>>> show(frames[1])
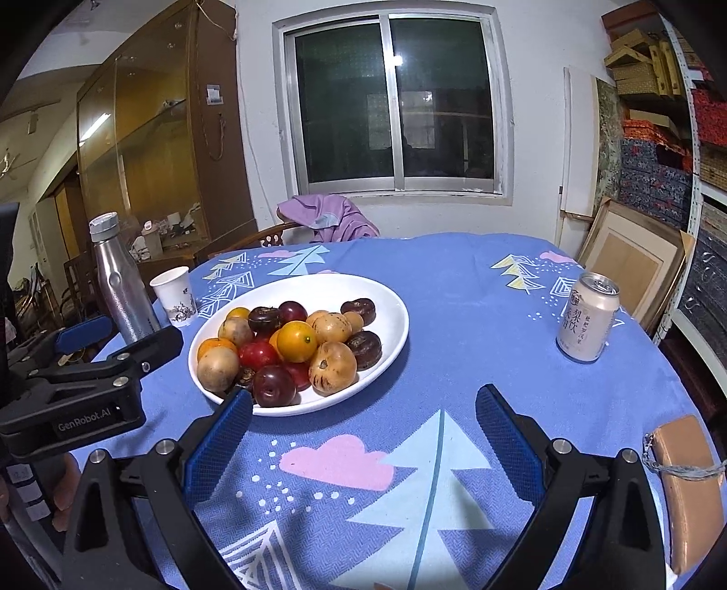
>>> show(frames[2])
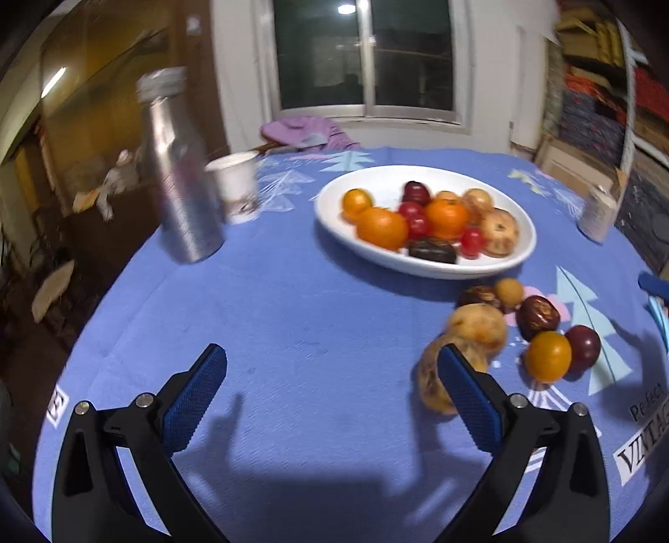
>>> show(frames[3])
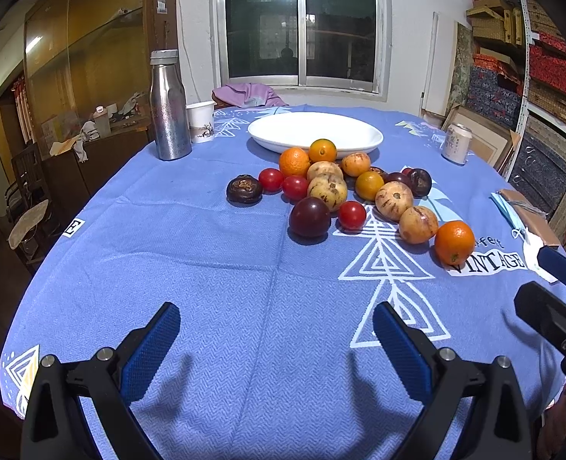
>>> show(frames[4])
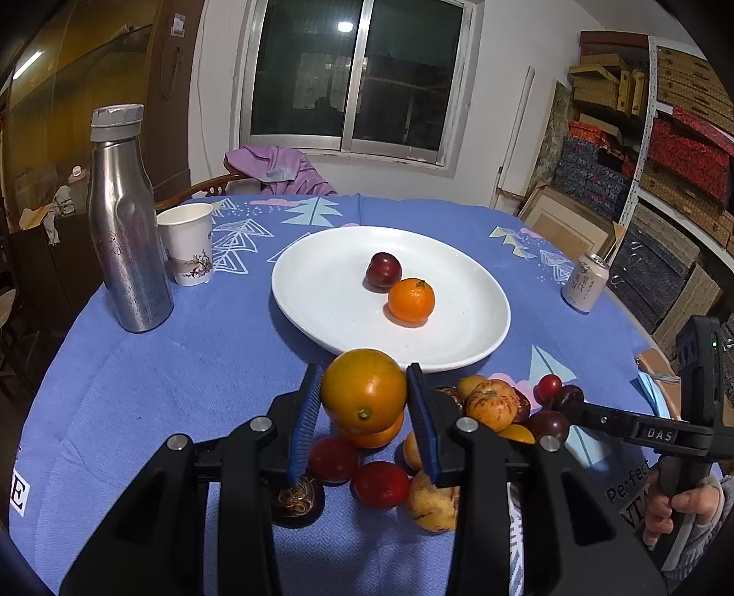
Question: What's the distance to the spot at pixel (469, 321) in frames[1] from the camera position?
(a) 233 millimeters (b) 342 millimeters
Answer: b

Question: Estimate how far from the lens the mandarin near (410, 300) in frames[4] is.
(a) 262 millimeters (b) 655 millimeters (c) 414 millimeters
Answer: a

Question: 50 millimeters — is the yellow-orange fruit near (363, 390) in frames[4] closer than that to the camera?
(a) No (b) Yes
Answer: a

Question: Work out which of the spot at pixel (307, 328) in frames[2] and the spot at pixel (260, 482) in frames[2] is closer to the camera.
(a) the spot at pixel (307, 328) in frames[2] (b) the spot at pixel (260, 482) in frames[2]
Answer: b

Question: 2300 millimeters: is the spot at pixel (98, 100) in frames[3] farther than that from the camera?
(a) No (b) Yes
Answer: a

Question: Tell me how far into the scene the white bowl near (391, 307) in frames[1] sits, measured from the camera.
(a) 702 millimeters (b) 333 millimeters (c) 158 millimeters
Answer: b

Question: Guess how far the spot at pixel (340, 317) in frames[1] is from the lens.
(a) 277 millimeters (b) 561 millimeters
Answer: a

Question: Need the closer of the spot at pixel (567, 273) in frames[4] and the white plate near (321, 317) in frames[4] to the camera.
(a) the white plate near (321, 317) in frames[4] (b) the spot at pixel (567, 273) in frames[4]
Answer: a

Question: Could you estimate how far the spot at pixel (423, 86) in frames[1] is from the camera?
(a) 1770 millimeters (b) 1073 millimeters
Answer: b

